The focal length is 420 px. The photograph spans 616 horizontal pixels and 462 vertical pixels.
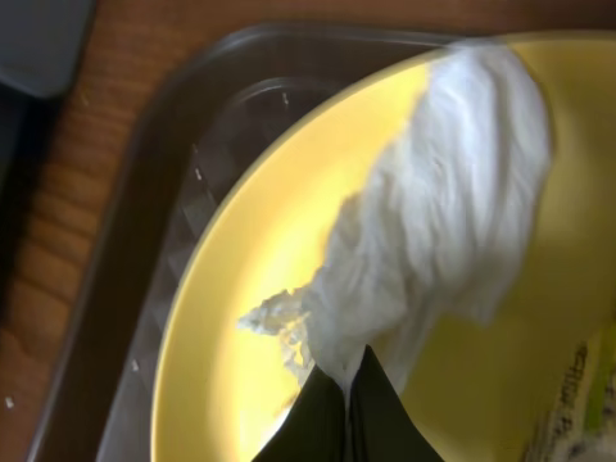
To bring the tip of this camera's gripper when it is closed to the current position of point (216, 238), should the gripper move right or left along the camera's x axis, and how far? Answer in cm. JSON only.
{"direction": "left", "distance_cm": 3.2}

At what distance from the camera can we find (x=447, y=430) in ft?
0.320

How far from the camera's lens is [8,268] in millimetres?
168

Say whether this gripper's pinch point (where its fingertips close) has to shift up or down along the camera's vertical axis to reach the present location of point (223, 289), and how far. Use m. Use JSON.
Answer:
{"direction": "up", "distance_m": 0.018}

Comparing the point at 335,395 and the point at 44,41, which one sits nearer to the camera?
the point at 335,395

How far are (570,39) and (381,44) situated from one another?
5.9cm

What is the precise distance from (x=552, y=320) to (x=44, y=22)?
0.198 m

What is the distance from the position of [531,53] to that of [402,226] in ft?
0.170

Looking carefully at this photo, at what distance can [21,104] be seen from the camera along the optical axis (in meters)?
0.163

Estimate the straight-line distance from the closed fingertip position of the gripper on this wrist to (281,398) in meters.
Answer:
0.027

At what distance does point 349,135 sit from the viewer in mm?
111

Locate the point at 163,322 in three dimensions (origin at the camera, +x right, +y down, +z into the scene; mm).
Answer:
(-47, 30, 141)

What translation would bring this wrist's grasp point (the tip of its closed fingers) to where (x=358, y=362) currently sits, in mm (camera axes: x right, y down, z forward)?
(3, -8, -13)

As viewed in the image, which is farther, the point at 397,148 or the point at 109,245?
the point at 109,245

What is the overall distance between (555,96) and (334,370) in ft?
0.271

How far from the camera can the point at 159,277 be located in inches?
5.70

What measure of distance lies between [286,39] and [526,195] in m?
0.097

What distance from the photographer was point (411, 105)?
107 millimetres

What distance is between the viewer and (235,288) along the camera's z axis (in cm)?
11.9

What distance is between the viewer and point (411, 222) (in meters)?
0.102

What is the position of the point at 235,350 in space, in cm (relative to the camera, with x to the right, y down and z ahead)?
(-2.0, 3.4, 12.0)

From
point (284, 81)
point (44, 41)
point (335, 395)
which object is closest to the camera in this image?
point (335, 395)

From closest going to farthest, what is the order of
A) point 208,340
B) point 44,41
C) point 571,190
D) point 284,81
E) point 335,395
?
point 335,395 → point 571,190 → point 208,340 → point 284,81 → point 44,41

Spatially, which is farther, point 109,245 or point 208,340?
point 109,245

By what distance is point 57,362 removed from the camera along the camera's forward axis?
0.503 ft

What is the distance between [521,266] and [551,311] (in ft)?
0.040

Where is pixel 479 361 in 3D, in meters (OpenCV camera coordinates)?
(0.042, 0.032, 0.099)
